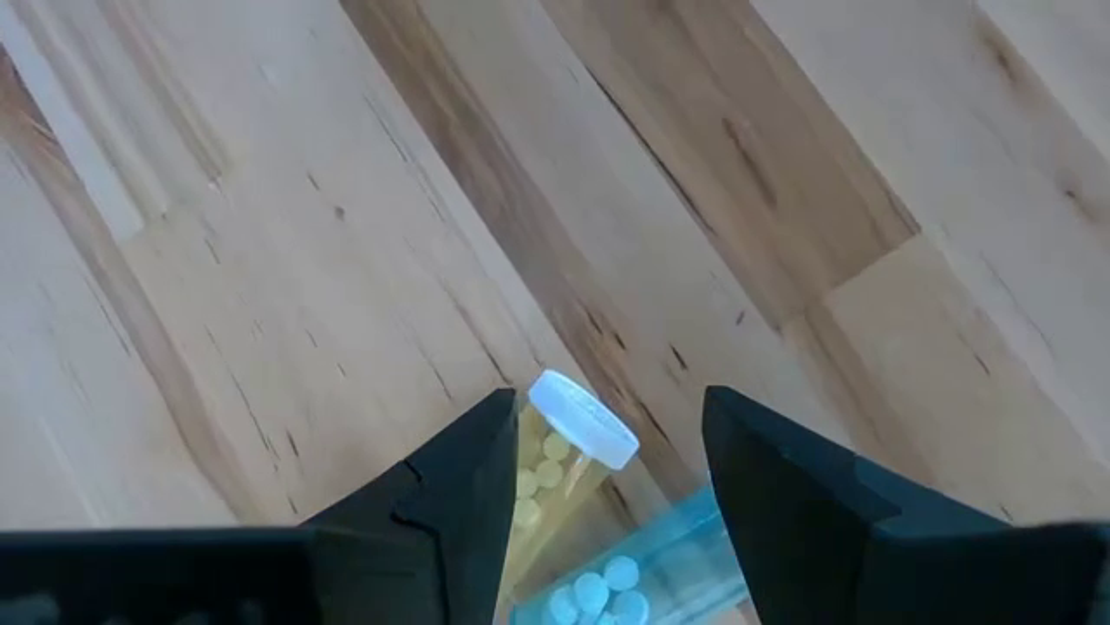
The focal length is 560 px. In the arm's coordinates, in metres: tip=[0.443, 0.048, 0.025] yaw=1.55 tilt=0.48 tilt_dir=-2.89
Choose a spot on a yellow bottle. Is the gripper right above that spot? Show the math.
Yellow bottle: pixel (554, 460)
Where the gripper would land: (626, 400)
Gap right in the image ≈ -0.018 m
Gap up in the image ≈ -0.014 m
Image right, in the arm's axes = (cos(yaw), sin(yaw)) = (cos(1.55), sin(1.55)) = (0.021, 1.000)
Image up, in the arm's axes = (-sin(yaw), cos(yaw)) = (-1.000, 0.021)
Move = gap right * image right + gap up * image up = -0.018 * (0.021, 1.000) + (-0.014) * (-1.000, 0.021) = (0.014, -0.018) m
Goal = tip + move = (0.443, 0.048) + (0.014, -0.018) = (0.457, 0.030) m
Length of the move = sqrt(0.014^2 + (-0.018)^2) = 0.023 m
Lined up (within 0.02 m)? 0.023 >= 0.02, so no
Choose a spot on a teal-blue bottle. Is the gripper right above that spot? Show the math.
Teal-blue bottle: pixel (633, 570)
Where the gripper would land: (626, 400)
Gap right in the image ≈ 0.002 m
Gap up in the image ≈ -0.039 m
Image right, in the arm's axes = (cos(yaw), sin(yaw)) = (cos(1.55), sin(1.55)) = (0.021, 1.000)
Image up, in the arm's axes = (-sin(yaw), cos(yaw)) = (-1.000, 0.021)
Move = gap right * image right + gap up * image up = 0.002 * (0.021, 1.000) + (-0.039) * (-1.000, 0.021) = (0.039, 0.001) m
Goal = tip + move = (0.443, 0.048) + (0.039, 0.001) = (0.482, 0.049) m
Length of the move = sqrt(0.039^2 + 0.001^2) = 0.039 m
Lined up (within 0.02 m)? 0.039 >= 0.02, so no
